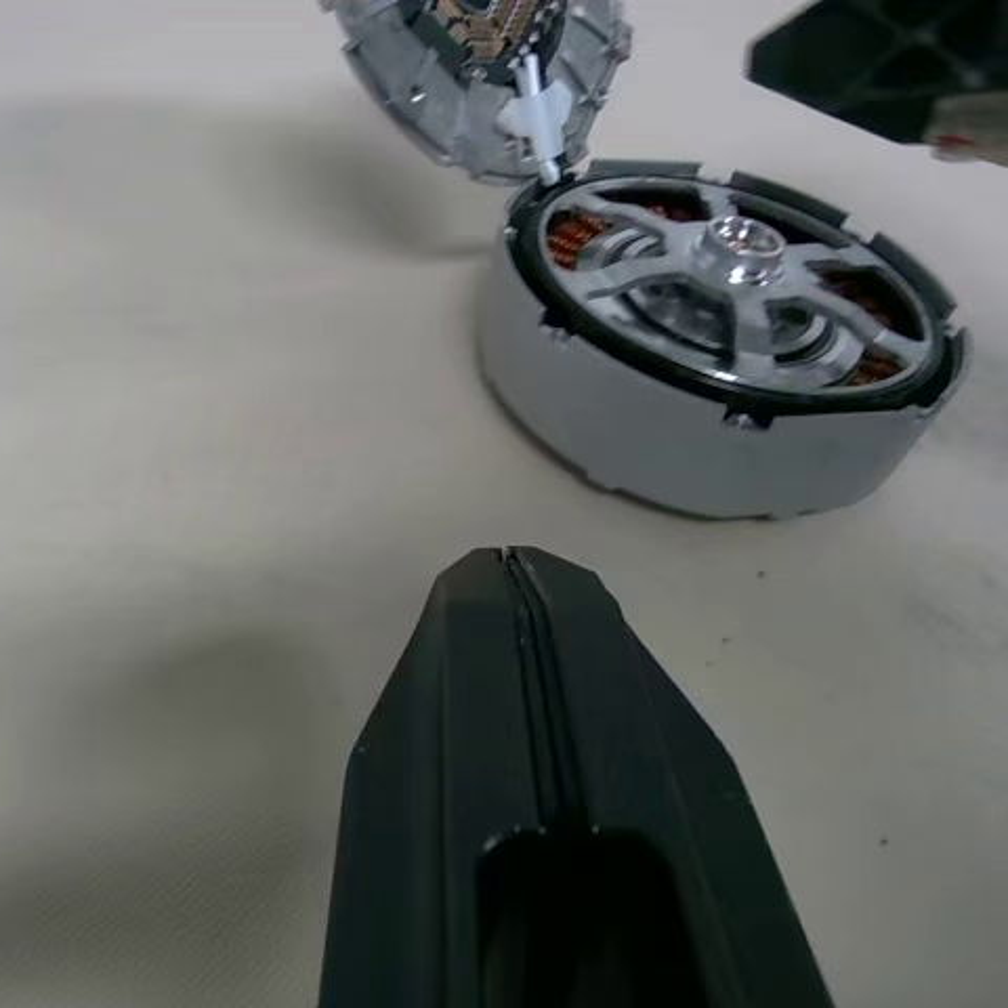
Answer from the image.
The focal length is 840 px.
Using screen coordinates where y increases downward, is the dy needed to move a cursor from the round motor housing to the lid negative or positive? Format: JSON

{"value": "negative"}

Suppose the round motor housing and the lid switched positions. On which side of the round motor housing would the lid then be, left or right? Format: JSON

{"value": "right"}

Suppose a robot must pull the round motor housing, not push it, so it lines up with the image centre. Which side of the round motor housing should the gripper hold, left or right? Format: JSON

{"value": "left"}

